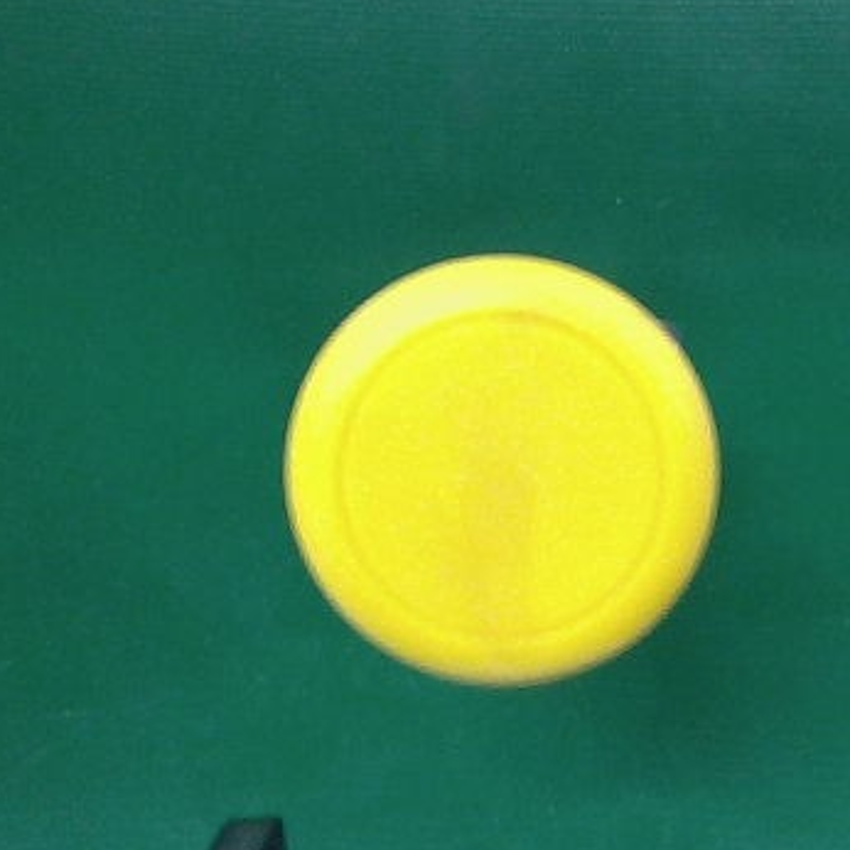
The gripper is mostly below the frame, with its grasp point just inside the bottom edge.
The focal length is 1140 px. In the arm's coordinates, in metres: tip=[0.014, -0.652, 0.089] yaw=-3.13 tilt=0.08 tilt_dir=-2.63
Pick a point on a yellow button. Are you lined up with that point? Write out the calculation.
Yellow button: pixel (502, 443)
Going straight down, the gripper lands at: (611, 788)
Offset right in the picture ≈ -0.016 m
Offset up in the picture ≈ 0.058 m
Picture right, in the arm's axes = (cos(yaw), sin(yaw)) = (cos(-3.13), sin(-3.13)) = (-1.000, -0.012)
Picture up, in the arm's axes = (-sin(yaw), cos(yaw)) = (0.012, -1.000)
Move = offset right × picture right + offset up × picture up = -0.016 × (-1.000, -0.012) + 0.058 × (0.012, -1.000) = (0.017, -0.058) m
Goal = tip + move = (0.014, -0.652) + (0.017, -0.058) = (0.031, -0.710) m
Distance to move = √(0.017² + (-0.058)²) = 0.060 m
Lined up (within 0.02 m)? 0.060 ≥ 0.02, so no
